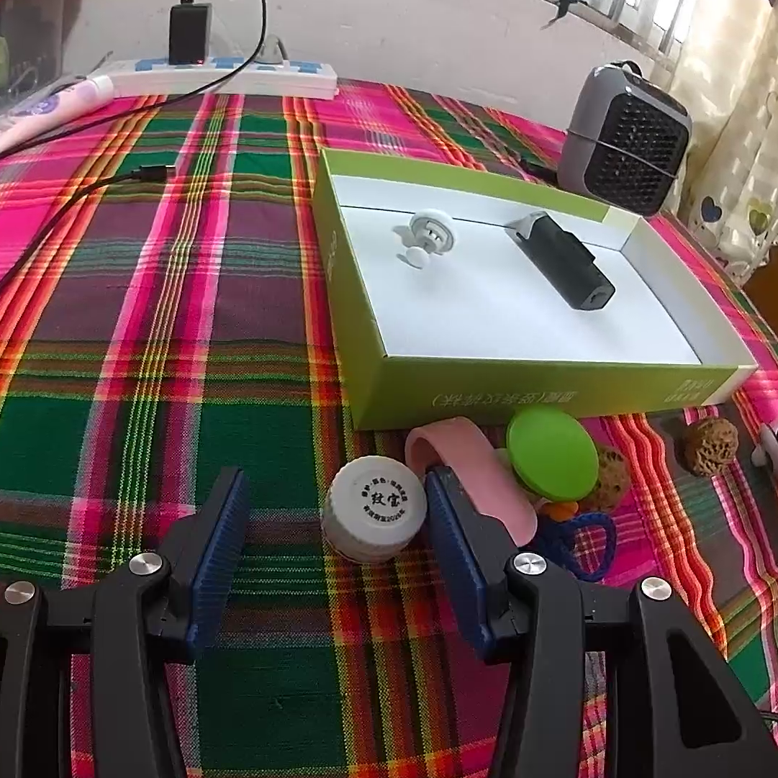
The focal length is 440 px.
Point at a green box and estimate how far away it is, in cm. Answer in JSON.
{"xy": [473, 335], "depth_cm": 18.5}
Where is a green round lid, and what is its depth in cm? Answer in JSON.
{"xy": [553, 455], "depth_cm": 11.6}
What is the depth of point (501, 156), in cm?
36.3
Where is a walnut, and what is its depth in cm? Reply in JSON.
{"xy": [714, 440], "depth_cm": 14.3}
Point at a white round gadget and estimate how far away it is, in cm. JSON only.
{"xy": [373, 504], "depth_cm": 11.0}
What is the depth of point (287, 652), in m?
0.097
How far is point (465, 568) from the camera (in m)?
0.080
